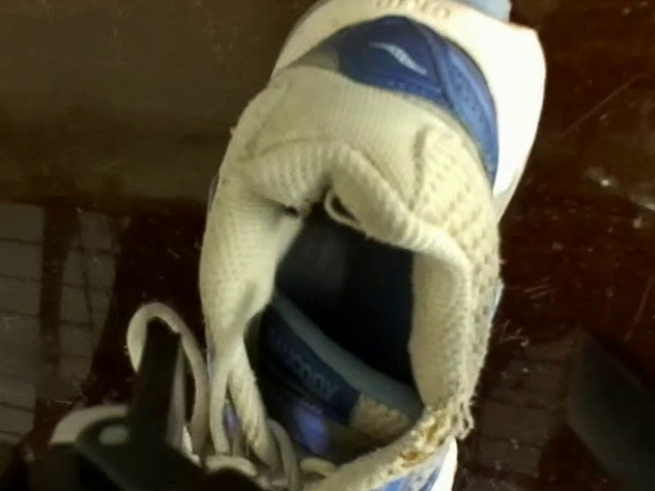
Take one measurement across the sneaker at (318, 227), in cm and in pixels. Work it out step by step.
Physical size ≈ 8.0 cm
Opposite edges: (212, 196), (497, 281)
Apparent size = √((497 - 212)² + (281 - 196)²) = 297 px
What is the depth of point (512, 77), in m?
0.224
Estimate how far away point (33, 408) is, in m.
0.413
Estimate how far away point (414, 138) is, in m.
0.169
